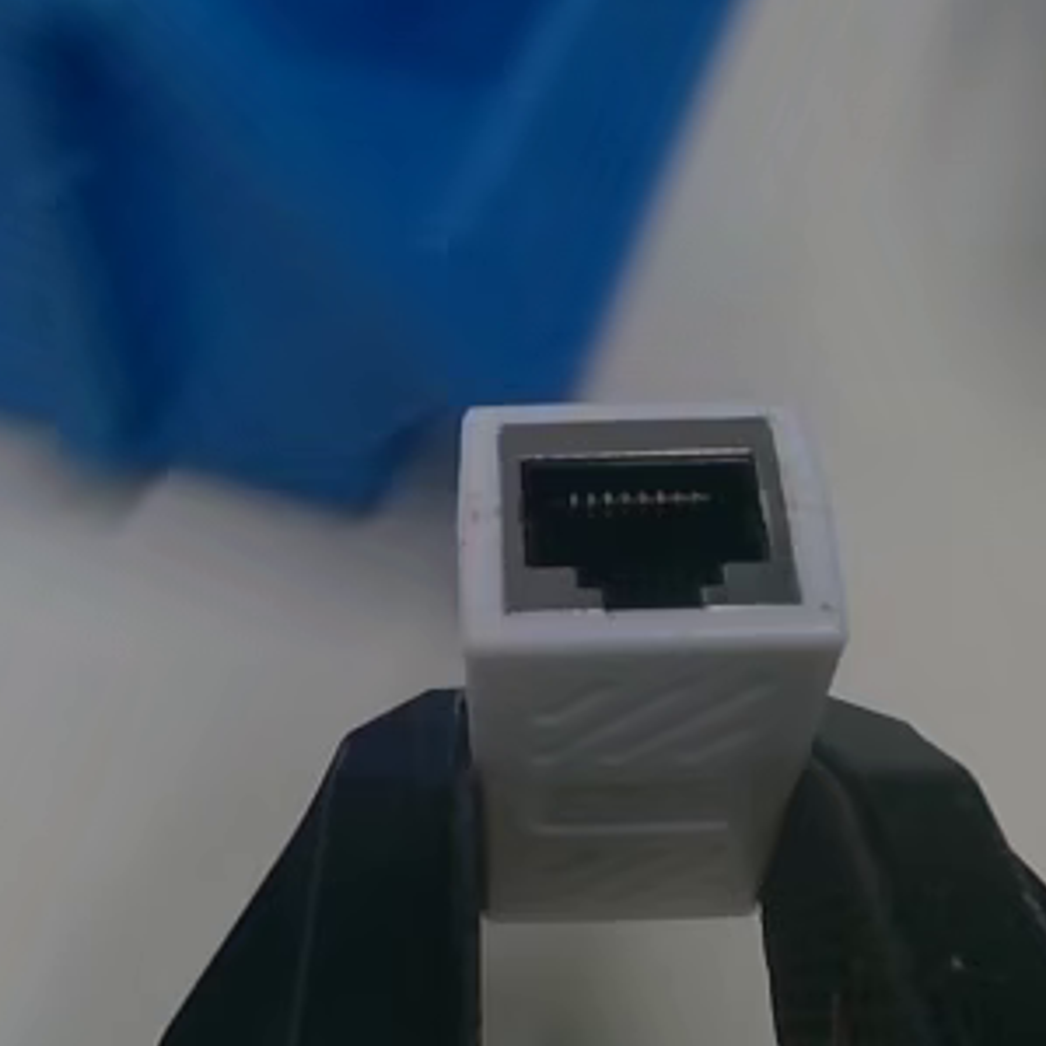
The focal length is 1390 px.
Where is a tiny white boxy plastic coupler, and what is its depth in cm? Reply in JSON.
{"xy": [645, 655], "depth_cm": 7.7}
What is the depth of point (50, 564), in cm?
17.7
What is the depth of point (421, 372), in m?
0.148
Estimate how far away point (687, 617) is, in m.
0.077
